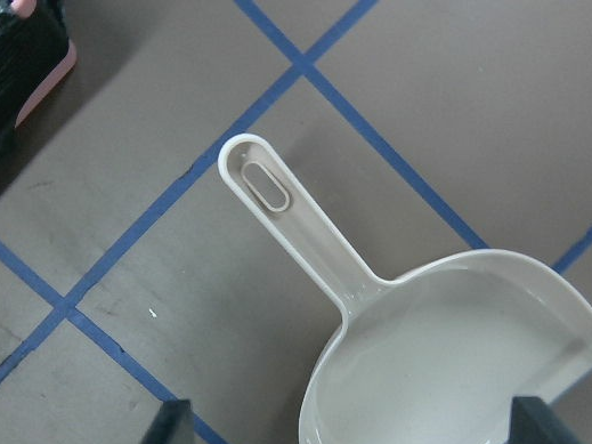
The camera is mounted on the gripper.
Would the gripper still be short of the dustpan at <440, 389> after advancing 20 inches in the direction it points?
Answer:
no
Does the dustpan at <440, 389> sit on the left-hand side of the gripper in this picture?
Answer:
no
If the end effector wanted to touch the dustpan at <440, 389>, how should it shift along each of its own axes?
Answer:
3.1 inches right; 3.7 inches down; 8.6 inches forward
